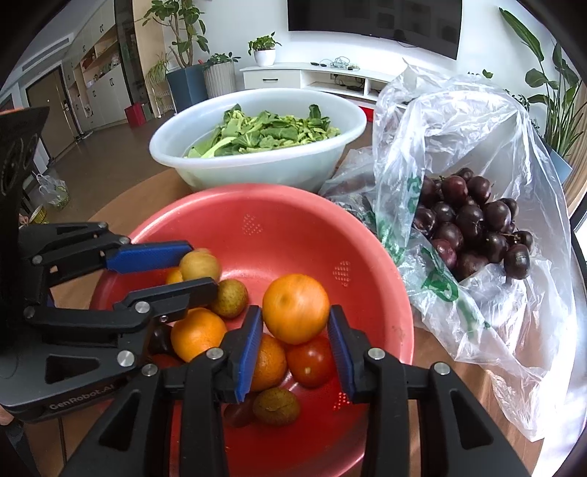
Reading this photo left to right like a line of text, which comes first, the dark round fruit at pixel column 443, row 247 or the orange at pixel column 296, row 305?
The orange
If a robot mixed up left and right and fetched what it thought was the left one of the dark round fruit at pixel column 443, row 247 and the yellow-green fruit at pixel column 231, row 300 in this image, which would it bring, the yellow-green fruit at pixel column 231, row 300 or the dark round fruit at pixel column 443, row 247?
The dark round fruit
